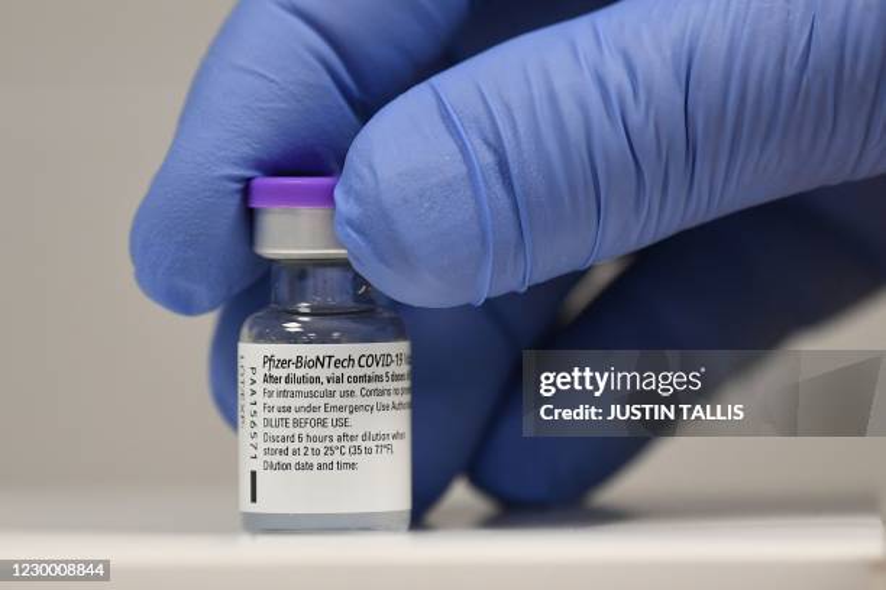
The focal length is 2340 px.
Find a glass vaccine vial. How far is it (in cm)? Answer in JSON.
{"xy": [319, 379], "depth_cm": 22.4}
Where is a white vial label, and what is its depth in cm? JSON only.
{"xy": [325, 427], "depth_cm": 22.5}
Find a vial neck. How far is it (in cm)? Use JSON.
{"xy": [319, 287], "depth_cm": 23.1}
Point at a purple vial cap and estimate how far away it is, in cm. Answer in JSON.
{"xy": [293, 193], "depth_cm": 22.5}
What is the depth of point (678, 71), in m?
0.222
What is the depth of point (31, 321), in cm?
30.6
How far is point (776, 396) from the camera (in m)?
0.238
